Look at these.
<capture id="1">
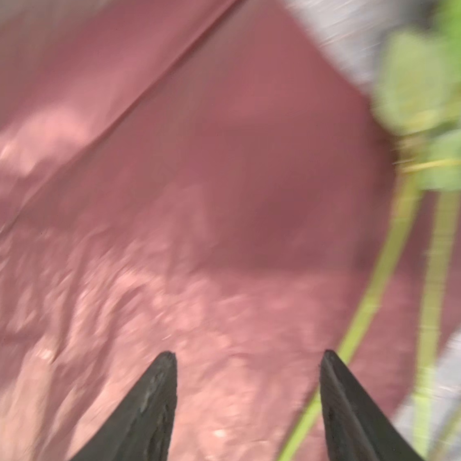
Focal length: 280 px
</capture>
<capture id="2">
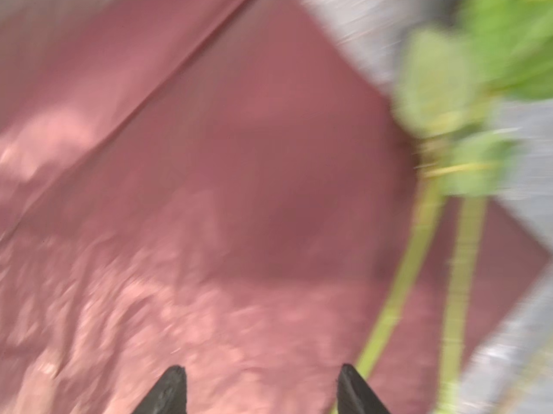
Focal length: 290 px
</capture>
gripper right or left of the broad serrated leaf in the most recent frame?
left
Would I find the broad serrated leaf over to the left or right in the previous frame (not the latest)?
right
